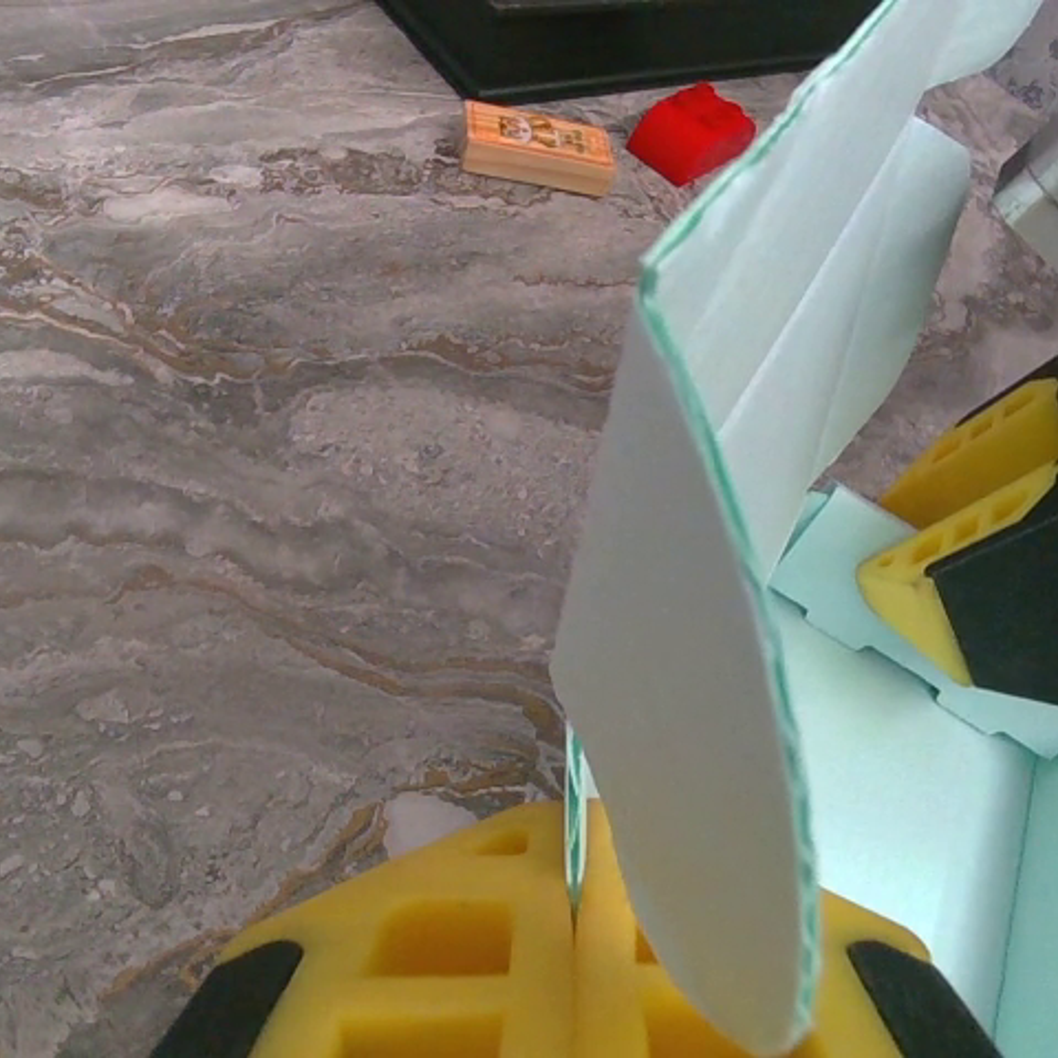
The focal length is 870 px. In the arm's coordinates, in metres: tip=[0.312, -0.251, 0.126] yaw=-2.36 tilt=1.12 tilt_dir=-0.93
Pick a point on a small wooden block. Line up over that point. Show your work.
Small wooden block: pixel (514, 144)
Spot straight below the gripper: (425, 1012)
Offset right in the picture ≈ 0.002 m
Offset up in the picture ≈ 0.296 m
Picture right, in the arm's axes = (cos(yaw), sin(yaw)) = (cos(-2.36), sin(-2.36)) = (-0.710, -0.704)
Picture up, in the arm's axes = (-sin(yaw), cos(yaw)) = (0.704, -0.710)
Move = offset right * picture right + offset up * picture up = 0.002 * (-0.710, -0.704) + 0.296 * (0.704, -0.710) = (0.207, -0.212) m
Target = tip + move = (0.312, -0.251) + (0.207, -0.212) = (0.519, -0.463) m
Distance to move = sqrt(0.207^2 + (-0.212)^2) = 0.296 m
Lined up to begin with (within 0.02 m)? 0.296 >= 0.02, so no
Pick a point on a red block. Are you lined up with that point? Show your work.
Red block: pixel (691, 133)
Spot straight below the gripper: (425, 1012)
Offset right in the picture ≈ 0.077 m
Offset up in the picture ≈ 0.335 m
Picture right, in the arm's axes = (cos(yaw), sin(yaw)) = (cos(-2.36), sin(-2.36)) = (-0.710, -0.704)
Picture up, in the arm's axes = (-sin(yaw), cos(yaw)) = (0.704, -0.710)
Move = offset right * picture right + offset up * picture up = 0.077 * (-0.710, -0.704) + 0.335 * (0.704, -0.710) = (0.181, -0.292) m
Target = tip + move = (0.312, -0.251) + (0.181, -0.292) = (0.493, -0.543) m
Distance to move = sqrt(0.181^2 + (-0.292)^2) = 0.344 m
Lined up (within 0.02 m)? 0.344 >= 0.02, so no
